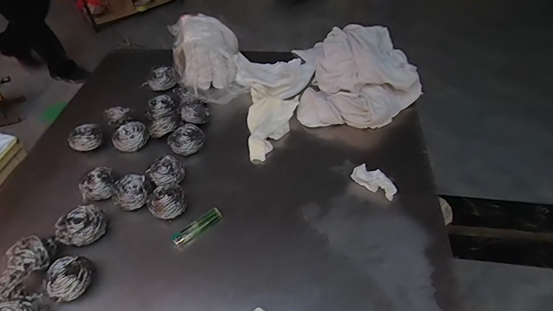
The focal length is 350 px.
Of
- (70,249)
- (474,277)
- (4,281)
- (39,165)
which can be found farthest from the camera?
(474,277)

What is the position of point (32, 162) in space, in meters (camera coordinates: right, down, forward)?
(-0.475, 0.014, 0.673)

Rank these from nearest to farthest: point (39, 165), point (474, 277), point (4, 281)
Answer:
point (4, 281), point (39, 165), point (474, 277)

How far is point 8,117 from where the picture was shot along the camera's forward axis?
2.131 meters

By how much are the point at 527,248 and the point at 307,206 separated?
134.3 centimetres

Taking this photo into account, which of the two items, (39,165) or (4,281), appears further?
(39,165)

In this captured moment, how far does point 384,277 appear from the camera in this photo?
0.518m

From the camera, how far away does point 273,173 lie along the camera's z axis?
0.652 metres

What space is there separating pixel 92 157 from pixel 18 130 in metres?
1.741

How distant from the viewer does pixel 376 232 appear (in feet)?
1.870

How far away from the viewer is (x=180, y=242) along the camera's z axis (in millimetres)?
554

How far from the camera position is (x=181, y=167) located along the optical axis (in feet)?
2.095

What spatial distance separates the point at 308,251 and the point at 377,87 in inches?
15.23

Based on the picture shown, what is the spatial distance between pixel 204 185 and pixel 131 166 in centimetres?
20.1

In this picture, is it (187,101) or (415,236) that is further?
(187,101)

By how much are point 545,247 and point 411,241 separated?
1.272m

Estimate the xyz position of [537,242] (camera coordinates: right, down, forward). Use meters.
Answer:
(1.081, 0.360, 1.435)

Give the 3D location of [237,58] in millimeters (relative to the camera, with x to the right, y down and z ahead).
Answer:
(-94, -233, 834)

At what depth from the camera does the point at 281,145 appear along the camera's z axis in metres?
0.715

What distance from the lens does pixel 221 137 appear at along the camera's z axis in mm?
739

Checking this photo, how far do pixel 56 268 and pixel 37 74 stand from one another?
7.969 ft

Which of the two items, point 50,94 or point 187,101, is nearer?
point 187,101

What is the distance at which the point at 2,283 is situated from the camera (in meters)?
0.485
